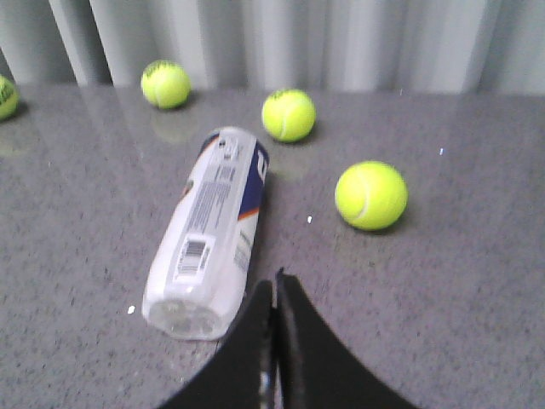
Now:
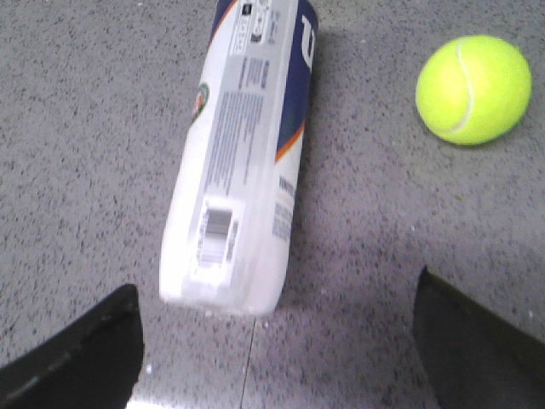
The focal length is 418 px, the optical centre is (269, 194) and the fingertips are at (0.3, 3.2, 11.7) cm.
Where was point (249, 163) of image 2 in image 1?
[219, 217]
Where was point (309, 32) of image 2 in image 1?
[262, 161]
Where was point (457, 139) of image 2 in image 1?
[363, 223]
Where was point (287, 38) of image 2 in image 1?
[248, 159]
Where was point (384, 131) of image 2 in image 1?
[317, 226]
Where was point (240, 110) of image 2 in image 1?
[215, 191]
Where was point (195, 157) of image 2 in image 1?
[181, 215]
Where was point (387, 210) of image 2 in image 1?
[321, 273]
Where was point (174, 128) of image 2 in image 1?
[160, 224]
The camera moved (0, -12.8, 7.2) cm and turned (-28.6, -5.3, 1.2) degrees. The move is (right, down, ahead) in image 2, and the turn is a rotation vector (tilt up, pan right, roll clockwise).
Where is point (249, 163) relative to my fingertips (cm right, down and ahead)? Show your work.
In image 1: (219, 217)
Lens distortion: small
With the camera's turn undone = (219, 217) rotated by (28.6, 5.3, -1.2) degrees = (254, -4)
Disparity in y = -4 - 163 = -167 px
Pixels from centre = -4 - 194 = -198 px
Depth = (focal length × move down - pixels from centre × move ahead) / disparity = (418 × (-12.8) - (-198) × 7.2) / (-167) = (-5350.4 - (-1425.6)) / (-167) = -3924.8 / (-167) = 23.5 cm
Right of the camera = (x - centre x) × depth / focal length = (249 - 269) × 23.5 / 418 = -1.1 cm
Down from the camera = (y - centre y) × depth / focal length = (163 - 194) × 23.5 / 418 = -1.7 cm
From the fingertips = (right, down, depth) - fingertips = (-1.1, -1.7, 23.5) - (0.3, 3.2, 11.7) = (-1.4, -4.9, 11.8) cm
If I closed now, would that point be between the fingertips? no
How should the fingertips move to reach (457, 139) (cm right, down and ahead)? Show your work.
In image 1: (363, 223)
Lens distortion: small
With the camera's turn undone = (363, 223) rotated by (28.6, 5.3, -1.2) degrees = (415, -3)
Disparity in y = -3 - 139 = -142 px
Pixels from centre = -3 - 194 = -197 px
Depth = (focal length × move down - pixels from centre × move ahead) / disparity = (418 × (-12.8) - (-197) × 7.2) / (-142) = (-5350.4 - (-1418.4)) / (-142) = -3932 / (-142) = 27.7 cm
Right of the camera ≈ 12.3 cm
Down from the camera ≈ -3.6 cm
From the fingertips = (right, down, depth) - fingertips = (12.3, -3.6, 27.7) - (0.3, 3.2, 11.7) = (12.0, -6.8, 16.0) cm
If I closed now, would that point be between the fingertips? no
